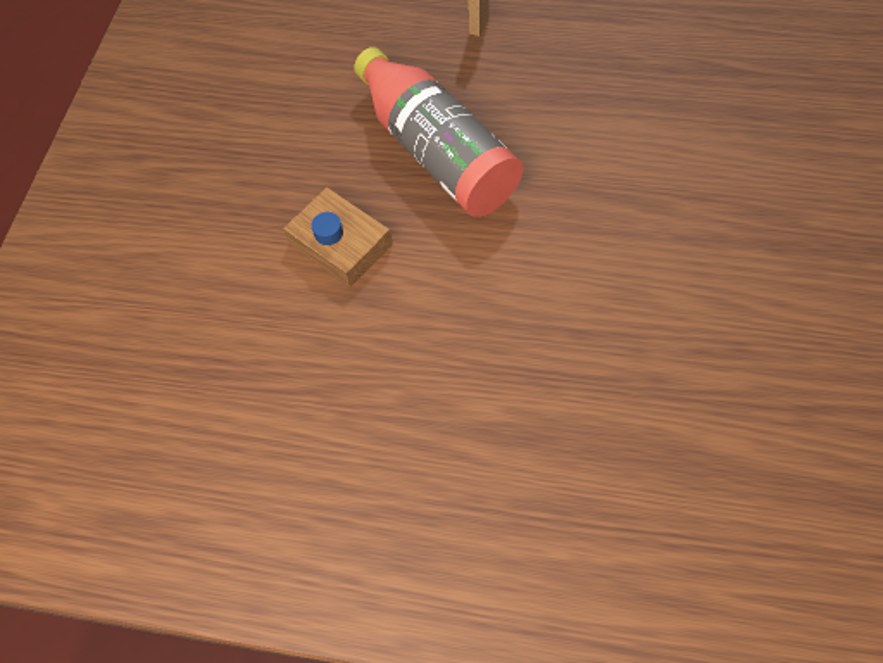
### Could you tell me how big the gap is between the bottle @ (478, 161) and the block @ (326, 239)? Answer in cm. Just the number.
5.8

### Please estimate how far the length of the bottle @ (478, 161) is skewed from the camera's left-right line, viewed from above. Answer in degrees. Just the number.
53

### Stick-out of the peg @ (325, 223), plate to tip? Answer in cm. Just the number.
1.3

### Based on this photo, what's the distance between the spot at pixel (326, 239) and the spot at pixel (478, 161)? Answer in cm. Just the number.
13.5

